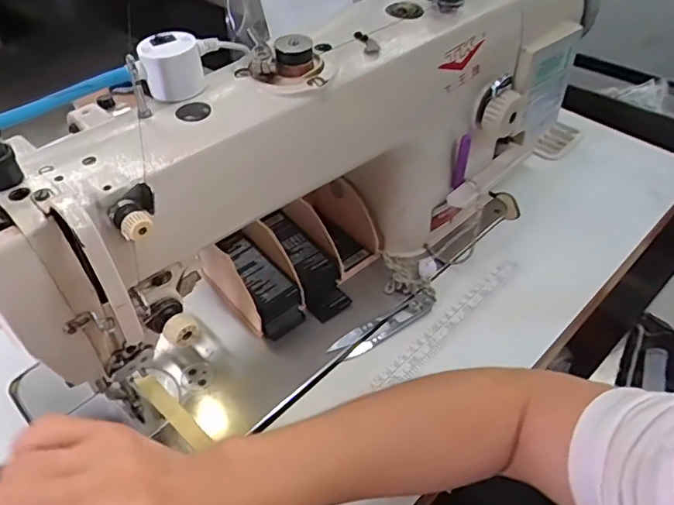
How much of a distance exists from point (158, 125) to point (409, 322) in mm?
280

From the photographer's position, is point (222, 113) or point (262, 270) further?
point (262, 270)

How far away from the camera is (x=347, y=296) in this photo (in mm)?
520

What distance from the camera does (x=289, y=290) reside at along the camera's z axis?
19.38 inches

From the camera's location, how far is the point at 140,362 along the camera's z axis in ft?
1.31

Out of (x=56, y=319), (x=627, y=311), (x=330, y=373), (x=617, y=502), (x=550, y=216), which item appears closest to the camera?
(x=617, y=502)

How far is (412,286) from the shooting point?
52.6 cm

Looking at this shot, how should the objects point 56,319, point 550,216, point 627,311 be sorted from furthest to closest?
point 627,311 → point 550,216 → point 56,319

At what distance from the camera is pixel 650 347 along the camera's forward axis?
817 millimetres

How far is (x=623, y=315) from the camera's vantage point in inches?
43.82

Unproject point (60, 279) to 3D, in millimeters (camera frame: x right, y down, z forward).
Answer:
(-148, 15, 303)

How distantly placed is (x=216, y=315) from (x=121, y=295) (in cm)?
23.5

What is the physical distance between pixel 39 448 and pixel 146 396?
23.8 cm

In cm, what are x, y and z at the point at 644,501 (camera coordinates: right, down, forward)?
(14.2, 11.5, 26.1)

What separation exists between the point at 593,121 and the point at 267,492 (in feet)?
2.20

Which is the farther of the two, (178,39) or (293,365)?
(293,365)

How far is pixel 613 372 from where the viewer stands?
2.620ft

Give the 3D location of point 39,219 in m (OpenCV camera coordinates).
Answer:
(-0.151, -0.017, 0.288)

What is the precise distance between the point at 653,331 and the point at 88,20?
170.2 cm

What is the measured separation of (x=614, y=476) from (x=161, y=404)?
33.3 centimetres

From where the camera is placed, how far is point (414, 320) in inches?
20.18

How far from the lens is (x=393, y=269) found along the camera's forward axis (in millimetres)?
535
